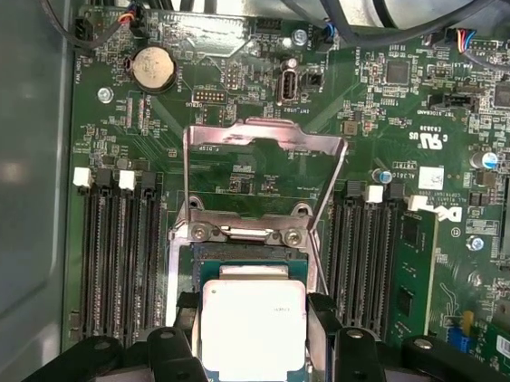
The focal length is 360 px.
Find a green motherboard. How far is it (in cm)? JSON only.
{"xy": [418, 114], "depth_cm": 18.4}
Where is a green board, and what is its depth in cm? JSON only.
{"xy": [367, 97], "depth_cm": 18.3}
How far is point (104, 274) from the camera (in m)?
0.18
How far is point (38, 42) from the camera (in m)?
0.15
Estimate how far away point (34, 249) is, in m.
0.16
